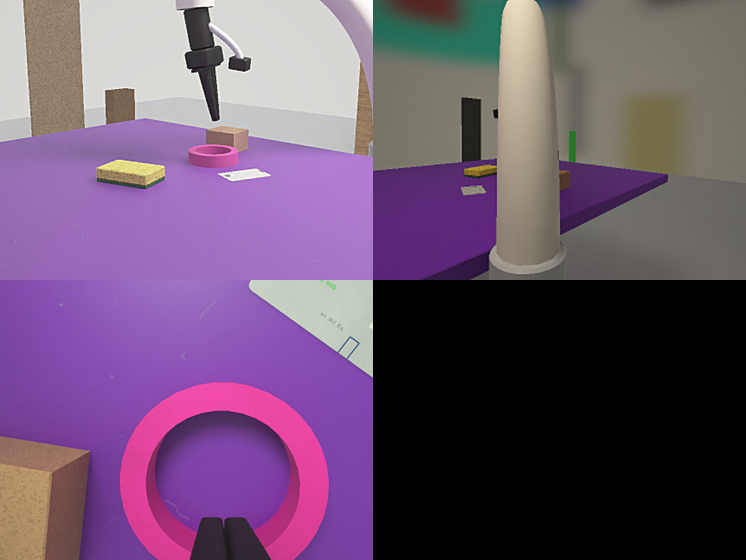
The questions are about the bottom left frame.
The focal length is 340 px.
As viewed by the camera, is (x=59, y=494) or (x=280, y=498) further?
(x=280, y=498)

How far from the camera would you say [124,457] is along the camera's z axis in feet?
0.567

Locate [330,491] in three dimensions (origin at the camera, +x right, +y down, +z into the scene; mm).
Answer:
(79, 39, 188)

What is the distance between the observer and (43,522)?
15.7 cm

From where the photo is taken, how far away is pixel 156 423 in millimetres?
169

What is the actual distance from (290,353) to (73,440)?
0.429 feet

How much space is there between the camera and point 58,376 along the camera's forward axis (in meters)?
0.196

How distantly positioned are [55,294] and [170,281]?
0.065 meters

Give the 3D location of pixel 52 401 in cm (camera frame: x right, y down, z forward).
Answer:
(-7.7, -1.1, 19.8)

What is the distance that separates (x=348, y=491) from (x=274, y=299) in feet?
0.361

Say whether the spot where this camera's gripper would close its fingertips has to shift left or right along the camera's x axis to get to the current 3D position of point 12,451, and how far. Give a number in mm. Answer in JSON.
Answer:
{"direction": "left", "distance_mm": 101}

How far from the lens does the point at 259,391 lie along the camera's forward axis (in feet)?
0.531

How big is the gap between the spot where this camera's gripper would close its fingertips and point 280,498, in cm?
9.4

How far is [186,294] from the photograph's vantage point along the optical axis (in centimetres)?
18.3

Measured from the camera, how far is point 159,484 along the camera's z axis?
19.8cm

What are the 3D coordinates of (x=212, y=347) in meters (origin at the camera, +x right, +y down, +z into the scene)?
(0.014, -0.039, 0.185)

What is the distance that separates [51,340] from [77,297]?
2.8 centimetres

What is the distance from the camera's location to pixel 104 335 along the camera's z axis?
190 millimetres

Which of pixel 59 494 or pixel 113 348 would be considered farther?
pixel 113 348

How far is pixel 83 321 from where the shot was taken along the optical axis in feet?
0.625

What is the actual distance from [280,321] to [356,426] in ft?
0.226

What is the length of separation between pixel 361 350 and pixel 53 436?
175 millimetres

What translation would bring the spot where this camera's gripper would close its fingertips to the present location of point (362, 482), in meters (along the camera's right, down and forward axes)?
(0.084, -0.001, 0.079)
